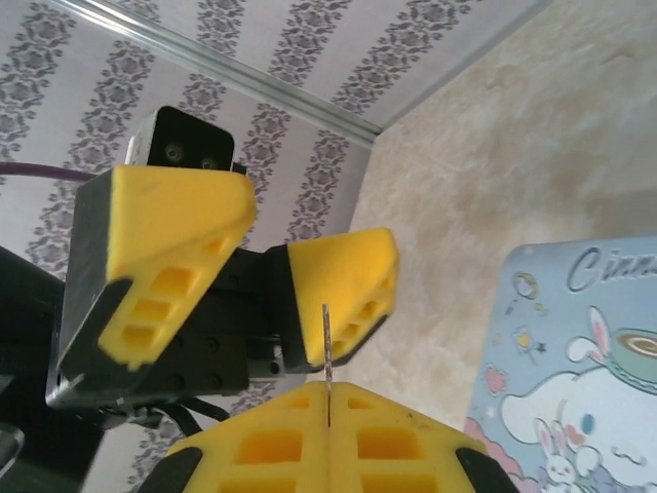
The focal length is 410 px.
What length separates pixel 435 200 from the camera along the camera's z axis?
0.50 metres

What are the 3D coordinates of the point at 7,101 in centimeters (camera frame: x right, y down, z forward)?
(-53.2, -24.8, 66.2)

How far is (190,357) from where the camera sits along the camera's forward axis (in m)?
0.16

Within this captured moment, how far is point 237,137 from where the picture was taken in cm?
78.2

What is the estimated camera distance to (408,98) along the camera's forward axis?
0.72 m

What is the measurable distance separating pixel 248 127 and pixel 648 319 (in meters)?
0.74

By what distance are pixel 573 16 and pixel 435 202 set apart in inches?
8.86

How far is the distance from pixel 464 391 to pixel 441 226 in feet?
0.64

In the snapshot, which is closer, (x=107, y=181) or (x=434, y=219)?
(x=107, y=181)

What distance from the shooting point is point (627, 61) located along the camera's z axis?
0.30m

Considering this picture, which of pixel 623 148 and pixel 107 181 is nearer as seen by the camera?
pixel 107 181

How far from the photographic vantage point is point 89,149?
2.288ft

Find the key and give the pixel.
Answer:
[326,344]

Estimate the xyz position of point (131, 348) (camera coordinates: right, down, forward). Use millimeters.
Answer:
(-57, 28, 115)

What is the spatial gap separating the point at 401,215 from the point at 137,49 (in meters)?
0.57

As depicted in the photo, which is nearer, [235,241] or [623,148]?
[235,241]

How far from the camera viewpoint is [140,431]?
673 millimetres

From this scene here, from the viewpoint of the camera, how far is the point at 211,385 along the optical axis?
0.525 ft
